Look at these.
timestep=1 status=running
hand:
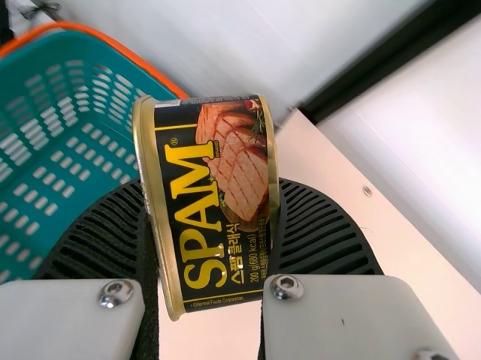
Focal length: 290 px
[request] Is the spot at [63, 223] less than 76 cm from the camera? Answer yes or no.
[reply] yes
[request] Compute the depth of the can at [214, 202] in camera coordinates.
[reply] 10.6 cm
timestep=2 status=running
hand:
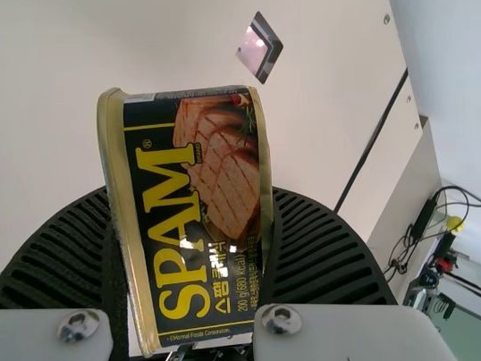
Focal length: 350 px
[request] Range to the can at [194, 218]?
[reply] 10.5 cm
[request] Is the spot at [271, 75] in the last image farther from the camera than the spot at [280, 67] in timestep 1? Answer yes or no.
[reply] no
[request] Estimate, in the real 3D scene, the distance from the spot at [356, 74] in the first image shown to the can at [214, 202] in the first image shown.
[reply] 32.3 cm
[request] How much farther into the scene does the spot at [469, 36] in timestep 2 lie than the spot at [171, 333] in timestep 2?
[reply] 47.9 cm
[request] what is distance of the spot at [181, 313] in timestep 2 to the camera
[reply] 11.1 cm
